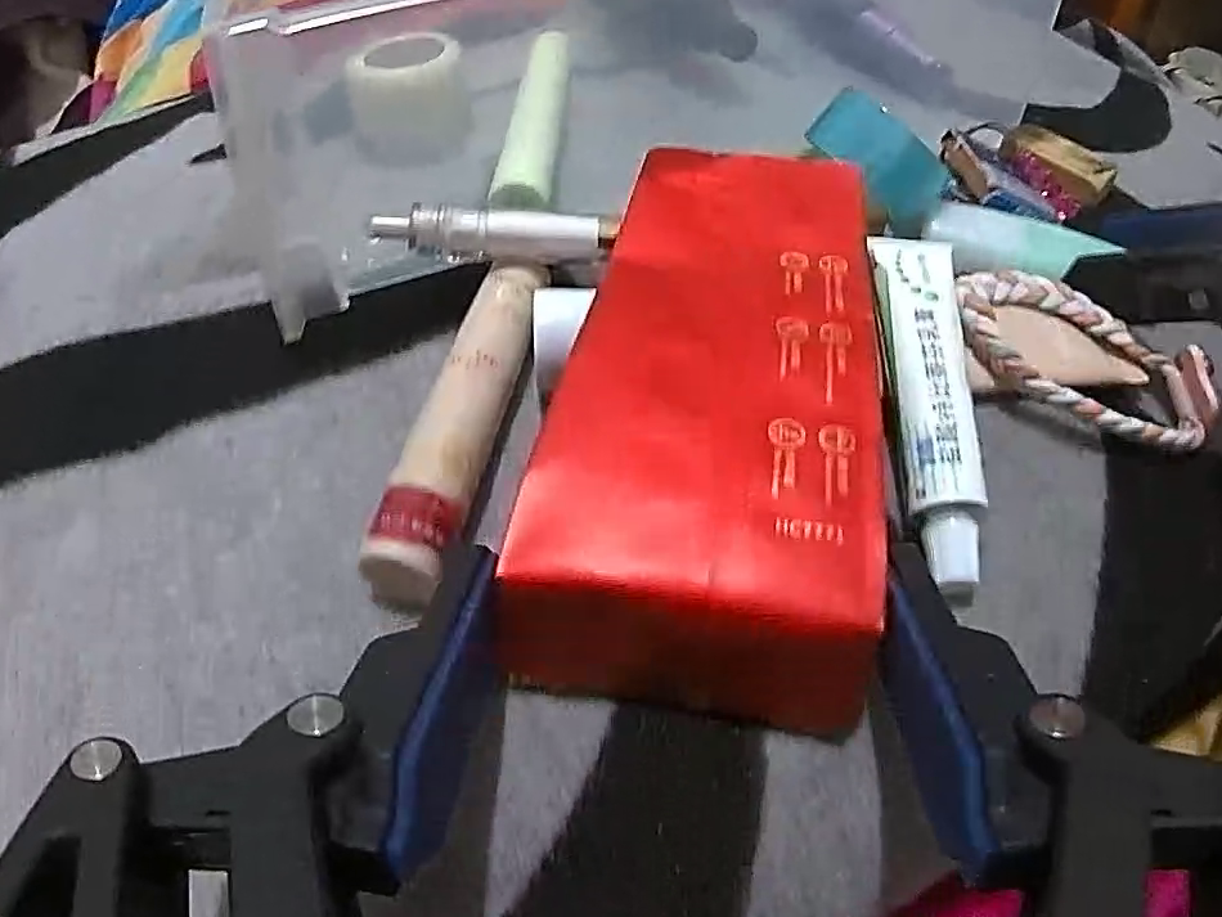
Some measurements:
In a nearest-first ordering of the white ointment tube seen at (915,272) and the red pouch by distance from the camera, would placing the red pouch second be correct or wrong?
wrong
If a detector's box for the beige tube seen at (421,509) landed squarely on the red pouch, is the box displaced to the left or right of where it belongs?
right
For the red pouch to have a larger x coordinate than the white ointment tube seen at (915,272), which way must the x-axis increase across the image: left or right?
left
If the screen darkens row by row starting at the top, which of the red pouch or the white ointment tube seen at (915,272) goes dark first?
the white ointment tube
If this photo were flipped horizontally, left to right, would the beige tube seen at (421,509) be on the right or left side of the white ointment tube seen at (915,272)?
right
With view-space z negative in front of the camera, would the red pouch or the white ointment tube seen at (915,272) have a z of greater magnitude? Answer the white ointment tube seen at (915,272) or the red pouch.
the white ointment tube
